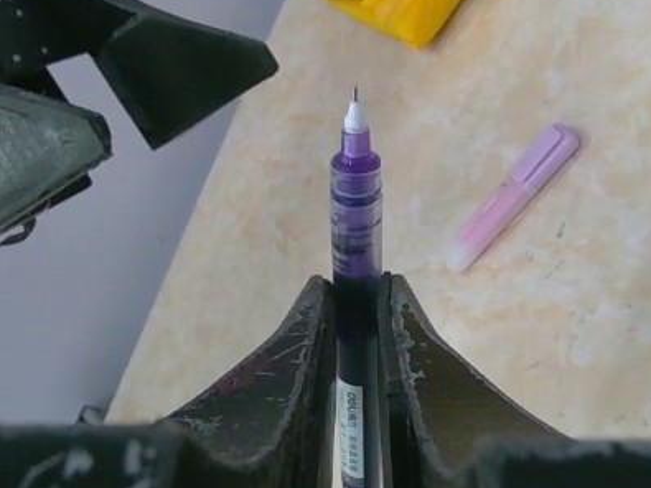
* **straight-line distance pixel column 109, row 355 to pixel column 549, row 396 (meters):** 0.608
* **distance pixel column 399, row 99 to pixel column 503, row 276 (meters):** 0.213
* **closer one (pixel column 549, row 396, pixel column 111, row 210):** pixel column 549, row 396
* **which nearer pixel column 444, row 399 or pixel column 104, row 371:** pixel column 444, row 399
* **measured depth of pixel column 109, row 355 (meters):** 0.868
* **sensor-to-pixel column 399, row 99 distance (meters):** 0.595
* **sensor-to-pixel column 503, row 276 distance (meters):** 0.445
